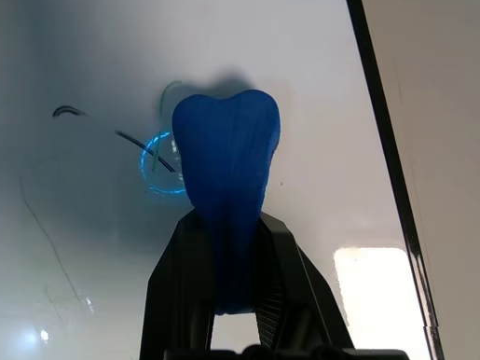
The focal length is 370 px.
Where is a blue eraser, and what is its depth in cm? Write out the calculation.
Pixel: (225, 137)
Edges: (223, 99), (244, 312)
Size in pixels = √((244 - 223)² + (312 - 99)²) = 214 px
Real size ≈ 7.3 cm
Distance = focal length · real size / size in pixels = 370 · 7.3 / 214 = 12.6 cm
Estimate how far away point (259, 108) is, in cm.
12.3
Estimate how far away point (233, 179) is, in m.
0.122
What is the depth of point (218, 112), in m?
0.123
